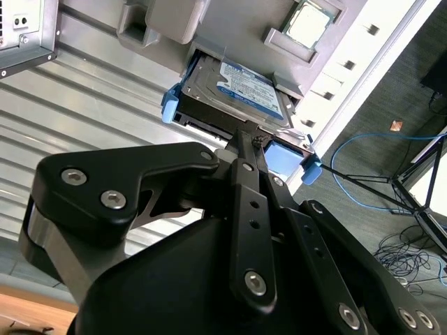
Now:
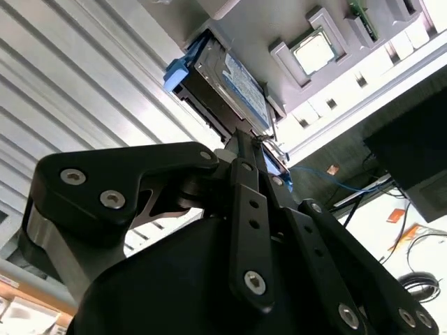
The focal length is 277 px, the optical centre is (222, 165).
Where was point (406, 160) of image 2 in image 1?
out of view
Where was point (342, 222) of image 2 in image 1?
[429, 177]
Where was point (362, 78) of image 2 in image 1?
[372, 26]
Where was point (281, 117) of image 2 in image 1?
[298, 100]
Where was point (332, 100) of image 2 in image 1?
[348, 61]
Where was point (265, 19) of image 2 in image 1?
[247, 15]
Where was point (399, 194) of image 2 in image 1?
out of view
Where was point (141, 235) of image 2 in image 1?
hidden
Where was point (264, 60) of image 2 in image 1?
[262, 52]
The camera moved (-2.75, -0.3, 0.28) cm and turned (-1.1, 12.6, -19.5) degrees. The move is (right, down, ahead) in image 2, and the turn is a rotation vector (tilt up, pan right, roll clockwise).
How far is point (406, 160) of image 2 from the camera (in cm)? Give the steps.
Same point in image 1: out of view, so can't triangulate
Depth ≈ 100.3 cm
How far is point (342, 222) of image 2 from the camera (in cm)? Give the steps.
Same point in image 1: (429, 177)
Lens distortion: small
Corrected for the turn = (429, 177) rotated by (1.1, -12.6, 19.5) degrees = (334, 221)
Shift in x = 334 - 342 = -8 px, too small to triangulate
Depth ≈ 130.3 cm
